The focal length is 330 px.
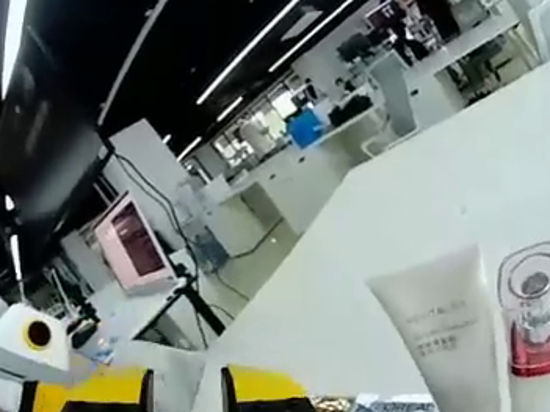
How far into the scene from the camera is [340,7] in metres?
5.109

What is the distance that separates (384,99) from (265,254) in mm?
2023

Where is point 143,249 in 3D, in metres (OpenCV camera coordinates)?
(-0.309, 0.104, 0.735)

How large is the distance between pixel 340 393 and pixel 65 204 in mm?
724

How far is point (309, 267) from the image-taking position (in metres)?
0.722

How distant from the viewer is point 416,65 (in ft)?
9.264

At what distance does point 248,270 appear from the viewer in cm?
342.3

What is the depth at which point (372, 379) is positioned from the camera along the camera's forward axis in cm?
32.6

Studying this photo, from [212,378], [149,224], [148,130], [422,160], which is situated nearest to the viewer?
[212,378]

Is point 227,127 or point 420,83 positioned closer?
point 420,83

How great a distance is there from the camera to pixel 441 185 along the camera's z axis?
0.626 m

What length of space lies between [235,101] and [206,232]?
2522 mm

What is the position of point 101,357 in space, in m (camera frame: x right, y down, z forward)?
(-0.339, 0.314, 0.554)

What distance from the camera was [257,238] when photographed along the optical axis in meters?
4.010

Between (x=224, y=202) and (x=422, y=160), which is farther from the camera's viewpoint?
(x=224, y=202)

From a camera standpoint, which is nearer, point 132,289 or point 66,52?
point 132,289

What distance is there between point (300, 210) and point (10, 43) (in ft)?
9.008

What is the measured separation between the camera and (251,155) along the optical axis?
5242 millimetres

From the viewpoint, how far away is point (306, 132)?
2912 millimetres

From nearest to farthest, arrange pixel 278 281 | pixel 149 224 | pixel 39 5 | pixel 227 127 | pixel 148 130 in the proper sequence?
1. pixel 149 224
2. pixel 278 281
3. pixel 39 5
4. pixel 148 130
5. pixel 227 127

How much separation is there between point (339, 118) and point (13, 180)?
245.0 cm

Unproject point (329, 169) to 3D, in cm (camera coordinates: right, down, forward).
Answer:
(46.6, -29.9, 275.0)

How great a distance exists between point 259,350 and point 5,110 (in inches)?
33.95
